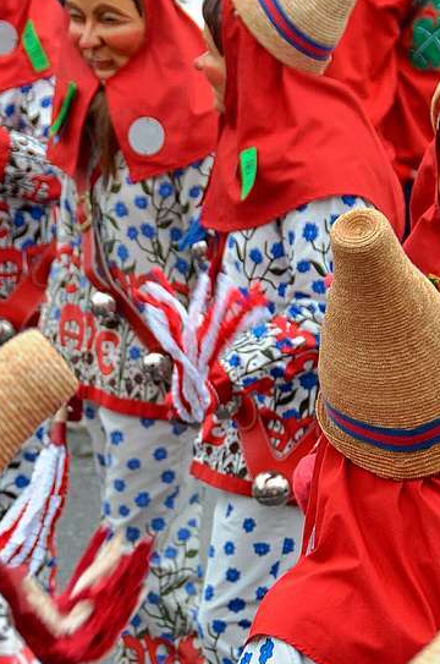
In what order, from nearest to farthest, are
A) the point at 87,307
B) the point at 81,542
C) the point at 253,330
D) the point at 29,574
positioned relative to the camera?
the point at 29,574 < the point at 253,330 < the point at 87,307 < the point at 81,542

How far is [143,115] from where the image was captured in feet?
13.3

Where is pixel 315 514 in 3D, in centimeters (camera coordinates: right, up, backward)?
(14, -27, -239)

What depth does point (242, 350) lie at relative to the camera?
11.3 ft

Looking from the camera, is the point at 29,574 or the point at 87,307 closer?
the point at 29,574

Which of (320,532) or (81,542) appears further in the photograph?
(81,542)

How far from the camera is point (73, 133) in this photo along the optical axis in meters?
4.14

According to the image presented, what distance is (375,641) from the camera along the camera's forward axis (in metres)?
2.22

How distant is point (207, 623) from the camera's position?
3.73 m

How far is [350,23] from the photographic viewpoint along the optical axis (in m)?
5.35

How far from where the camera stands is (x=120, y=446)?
4101 mm

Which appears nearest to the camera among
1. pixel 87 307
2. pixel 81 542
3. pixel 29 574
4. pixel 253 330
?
pixel 29 574

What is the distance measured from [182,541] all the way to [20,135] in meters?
1.20

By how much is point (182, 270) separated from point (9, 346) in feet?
7.13

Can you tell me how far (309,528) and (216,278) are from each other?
1443 millimetres

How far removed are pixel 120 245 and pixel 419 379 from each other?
1.97 meters

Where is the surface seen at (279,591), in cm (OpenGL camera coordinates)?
(8, -37, -232)

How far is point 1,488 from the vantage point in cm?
449

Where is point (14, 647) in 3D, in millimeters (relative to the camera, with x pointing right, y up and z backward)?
(-224, -342, -1764)

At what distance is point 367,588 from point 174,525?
2016mm

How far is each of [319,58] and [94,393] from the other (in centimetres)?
103

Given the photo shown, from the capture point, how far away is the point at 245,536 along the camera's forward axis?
366cm

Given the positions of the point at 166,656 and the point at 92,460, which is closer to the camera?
the point at 166,656
